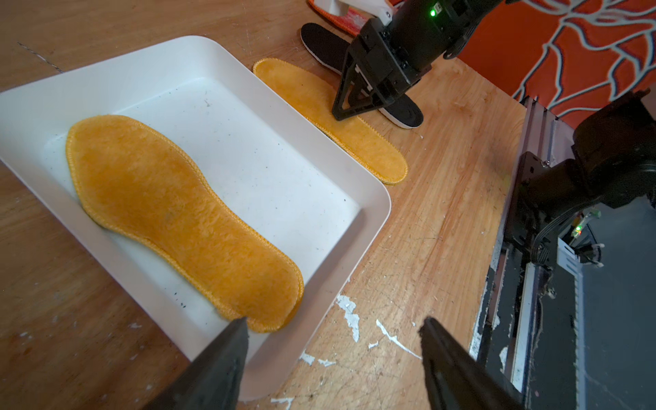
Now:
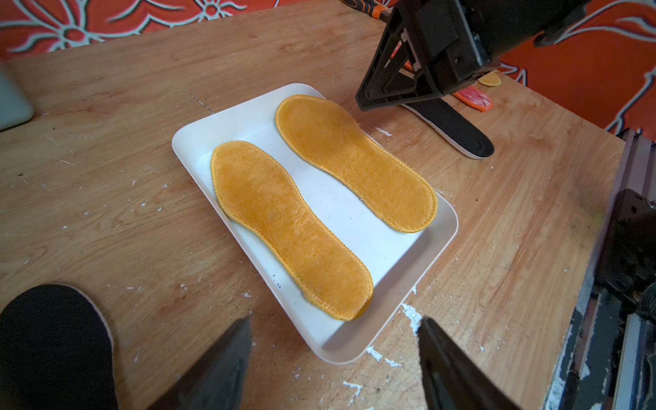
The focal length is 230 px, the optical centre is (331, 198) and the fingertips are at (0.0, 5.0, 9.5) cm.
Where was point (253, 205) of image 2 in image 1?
[138, 204]
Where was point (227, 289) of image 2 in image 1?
[102, 325]
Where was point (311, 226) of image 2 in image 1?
[224, 224]
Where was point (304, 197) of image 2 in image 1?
[214, 187]
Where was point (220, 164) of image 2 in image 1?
[81, 150]
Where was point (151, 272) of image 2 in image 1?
out of view
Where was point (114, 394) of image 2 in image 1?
out of view
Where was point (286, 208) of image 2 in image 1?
[188, 204]
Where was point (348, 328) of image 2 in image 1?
[275, 339]
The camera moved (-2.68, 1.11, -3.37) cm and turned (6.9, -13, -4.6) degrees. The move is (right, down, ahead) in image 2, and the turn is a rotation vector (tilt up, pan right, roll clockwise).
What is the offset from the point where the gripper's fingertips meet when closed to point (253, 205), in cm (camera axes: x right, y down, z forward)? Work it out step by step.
Match in image 1: (138, 204)
Lens distortion: small
Without the rotation = (138, 204) rotated by (-6.9, 13, 4.6) degrees = (212, 218)
Disparity in x = 212 - 253 = -41 px
Pixels from centre = 212 - 331 = -119 px
Depth = (focal length * move right - pixels from centre * move ahead) / disparity = (230 * (-2.68) - (-119) * (-3.37)) / (-41) = (-616.4 - 401.03) / (-41) = -1017.43 / (-41) = 24.8 cm
Right of the camera = (x - centre x) * depth / focal length = (253 - 331) * 24.8 / 230 = -8.4 cm
Down from the camera = (y - centre y) * depth / focal length = (205 - 198) * 24.8 / 230 = 0.8 cm
From the fingertips = (right, down, depth) - fingertips = (-8.4, 0.8, 24.8) - (0.0, 5.0, 9.5) = (-8.4, -4.2, 15.3) cm
If I closed now, would that point be between the fingertips? no
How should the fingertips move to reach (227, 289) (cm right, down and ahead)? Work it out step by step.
Match in image 1: (102, 325)
Lens distortion: small
Without the rotation = (102, 325) rotated by (-6.9, 13, 4.6) degrees = (169, 321)
Disparity in x = 169 - 227 = -58 px
Pixels from centre = 169 - 331 = -162 px
Depth = (focal length * move right - pixels from centre * move ahead) / disparity = (230 * (-2.68) - (-162) * (-3.37)) / (-58) = (-616.4 - 545.94) / (-58) = -1162.34 / (-58) = 20.0 cm
Right of the camera ~ -9.1 cm
Down from the camera ~ 7.5 cm
From the fingertips = (right, down, depth) - fingertips = (-9.1, 7.5, 20.0) - (0.0, 5.0, 9.5) = (-9.1, 2.5, 10.5) cm
If I closed now, would that point be between the fingertips? no
